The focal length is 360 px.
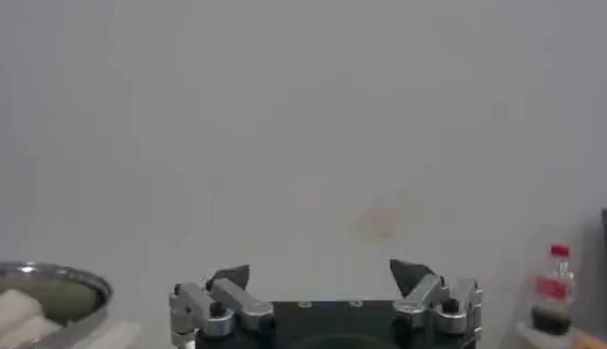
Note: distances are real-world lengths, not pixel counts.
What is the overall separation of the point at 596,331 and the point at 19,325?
1.03 meters

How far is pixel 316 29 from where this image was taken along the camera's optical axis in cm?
72.2

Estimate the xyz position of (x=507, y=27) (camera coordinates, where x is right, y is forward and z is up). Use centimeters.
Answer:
(40.9, 71.0, 29.4)

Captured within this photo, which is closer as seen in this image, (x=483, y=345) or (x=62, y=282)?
(x=62, y=282)

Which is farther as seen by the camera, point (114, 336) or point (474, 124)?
point (474, 124)

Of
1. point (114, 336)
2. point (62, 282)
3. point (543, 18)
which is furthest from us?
point (543, 18)

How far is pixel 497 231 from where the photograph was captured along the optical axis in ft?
2.42

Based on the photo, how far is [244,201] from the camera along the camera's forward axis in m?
0.73

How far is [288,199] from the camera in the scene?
0.73 metres

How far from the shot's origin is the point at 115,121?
28.73 inches

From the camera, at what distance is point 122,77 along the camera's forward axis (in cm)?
73.1

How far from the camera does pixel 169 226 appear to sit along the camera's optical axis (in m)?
0.73

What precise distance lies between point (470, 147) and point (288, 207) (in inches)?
15.65

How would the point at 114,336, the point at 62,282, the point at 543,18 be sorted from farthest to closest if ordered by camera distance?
the point at 543,18 → the point at 62,282 → the point at 114,336

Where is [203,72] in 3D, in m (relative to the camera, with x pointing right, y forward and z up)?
(-0.203, 0.732, 0.208)

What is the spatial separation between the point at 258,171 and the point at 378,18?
390mm

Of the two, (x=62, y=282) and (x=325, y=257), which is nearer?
(x=62, y=282)

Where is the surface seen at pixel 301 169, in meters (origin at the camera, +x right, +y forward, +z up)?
(-0.005, 0.734, 0.009)

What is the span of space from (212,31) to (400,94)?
40.4 centimetres

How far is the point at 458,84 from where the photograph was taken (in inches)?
28.62

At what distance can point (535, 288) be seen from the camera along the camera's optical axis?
0.73 metres

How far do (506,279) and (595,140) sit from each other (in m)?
0.34

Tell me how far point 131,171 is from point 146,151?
52 millimetres
